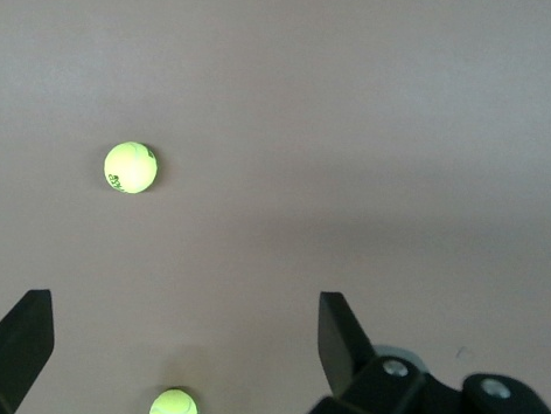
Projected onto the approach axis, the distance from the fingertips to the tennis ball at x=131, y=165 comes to 41.5cm.
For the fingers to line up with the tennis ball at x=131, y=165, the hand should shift 9.5cm to the left.
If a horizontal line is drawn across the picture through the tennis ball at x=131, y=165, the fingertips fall below it.
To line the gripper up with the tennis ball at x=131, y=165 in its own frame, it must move 0.2cm up.
